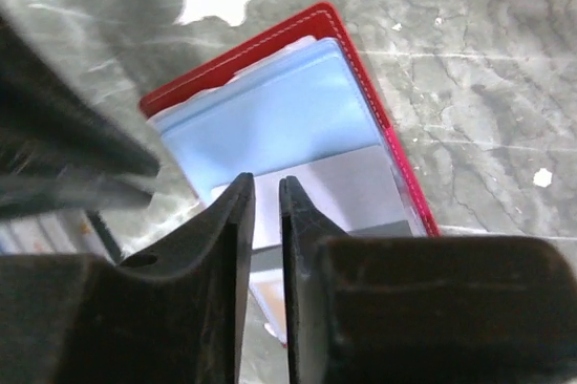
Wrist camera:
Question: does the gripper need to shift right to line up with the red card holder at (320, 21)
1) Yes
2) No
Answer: 1

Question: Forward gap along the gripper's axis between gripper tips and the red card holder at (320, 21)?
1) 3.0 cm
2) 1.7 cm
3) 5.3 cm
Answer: 3

